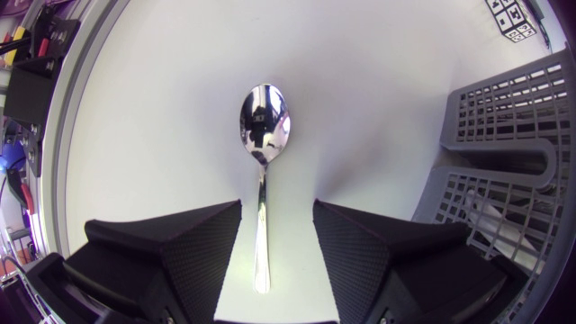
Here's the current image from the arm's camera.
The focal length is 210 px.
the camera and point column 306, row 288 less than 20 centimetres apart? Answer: Yes
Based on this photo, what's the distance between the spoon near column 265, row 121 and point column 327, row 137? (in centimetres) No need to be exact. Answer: I get 4 centimetres.
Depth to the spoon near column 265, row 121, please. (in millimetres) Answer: Its depth is about 121 millimetres.
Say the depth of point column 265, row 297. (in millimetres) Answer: Maybe 123 millimetres.
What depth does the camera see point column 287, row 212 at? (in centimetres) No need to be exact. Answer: Somewhere near 12 centimetres.
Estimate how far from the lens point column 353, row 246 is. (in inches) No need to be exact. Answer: Point column 353, row 246 sits about 3 inches away.
